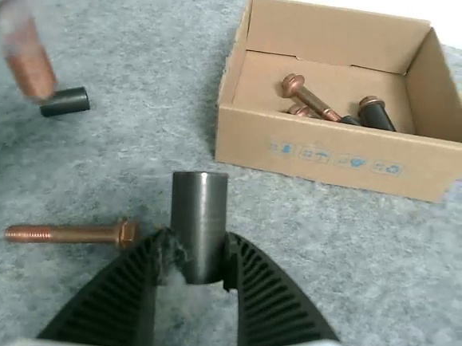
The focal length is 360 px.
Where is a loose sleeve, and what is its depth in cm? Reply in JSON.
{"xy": [65, 102], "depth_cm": 26.5}
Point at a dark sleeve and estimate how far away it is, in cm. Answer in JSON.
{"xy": [200, 224], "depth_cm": 12.3}
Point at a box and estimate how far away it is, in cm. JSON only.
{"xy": [334, 151], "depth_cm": 21.9}
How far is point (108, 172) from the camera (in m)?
0.237
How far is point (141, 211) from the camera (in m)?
0.218
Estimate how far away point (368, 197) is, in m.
0.237
